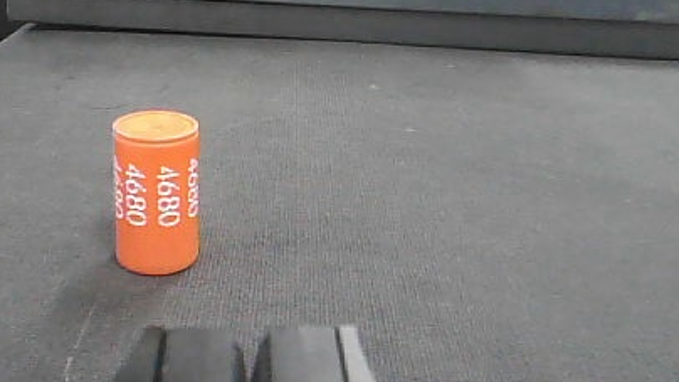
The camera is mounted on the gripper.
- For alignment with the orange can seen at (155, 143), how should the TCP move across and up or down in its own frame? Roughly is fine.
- 1in left, 3in down
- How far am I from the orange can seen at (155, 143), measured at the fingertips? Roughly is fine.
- 12in
